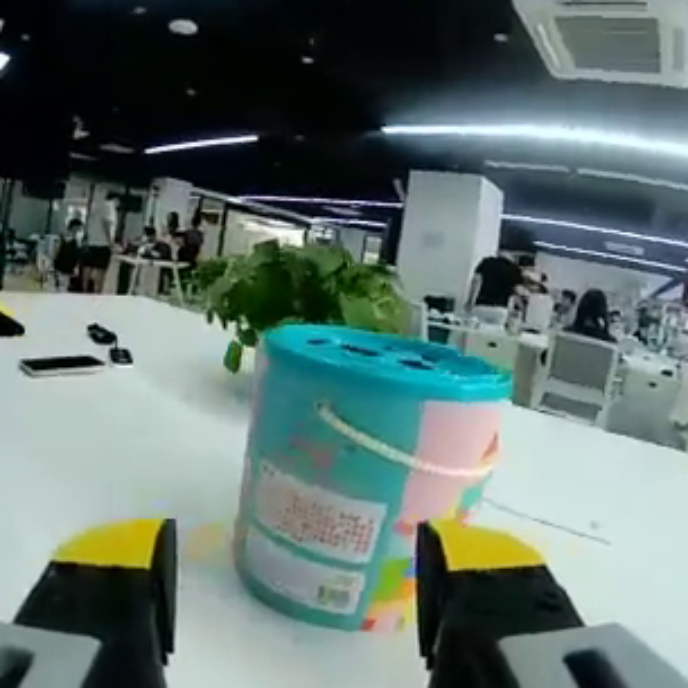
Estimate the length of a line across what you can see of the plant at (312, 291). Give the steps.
Real size ≈ 33.8 cm
Endpoints: (207, 316), (392, 273)
Size in the image = sqrt((392 - 207)^2 + (316 - 273)^2) = 190 px
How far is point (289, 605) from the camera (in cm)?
30.6
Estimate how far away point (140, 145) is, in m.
6.085
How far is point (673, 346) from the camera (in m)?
4.277
